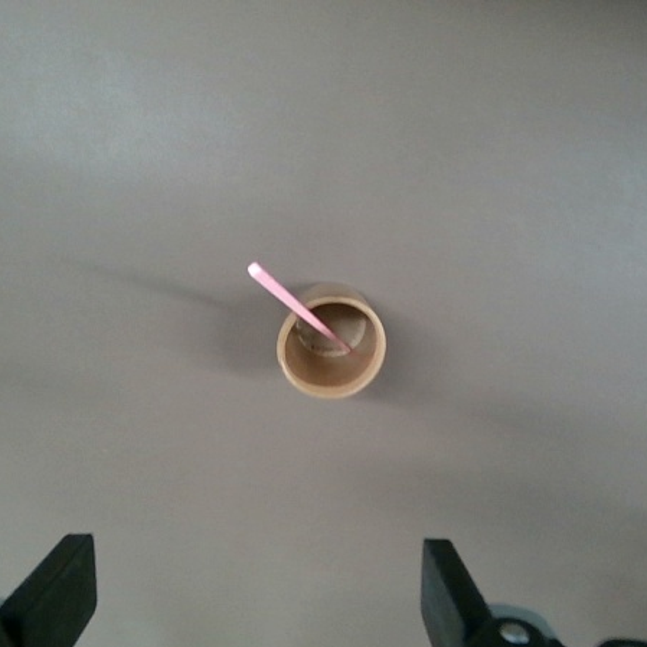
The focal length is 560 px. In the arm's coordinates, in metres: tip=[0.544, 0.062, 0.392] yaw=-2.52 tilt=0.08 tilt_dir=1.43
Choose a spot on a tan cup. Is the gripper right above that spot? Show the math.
Tan cup: at (317, 366)
Where the gripper would land: (304, 347)
Gap right in the image: about 0.012 m
Gap up in the image: about -0.014 m
Image right, in the arm's axes = (cos(yaw), sin(yaw)) = (cos(-2.52), sin(-2.52)) = (-0.813, -0.582)
Image up, in the arm's axes = (-sin(yaw), cos(yaw)) = (0.582, -0.813)
Move = gap right * image right + gap up * image up = 0.012 * (-0.813, -0.582) + (-0.014) * (0.582, -0.813) = (-0.018, 0.004) m
Goal = tip + move = (0.544, 0.062) + (-0.018, 0.004) = (0.526, 0.066) m
Length of the move = sqrt((-0.018)^2 + 0.004^2) = 0.018 m
Lined up (within 0.02 m)? 0.018 < 0.02, so yes
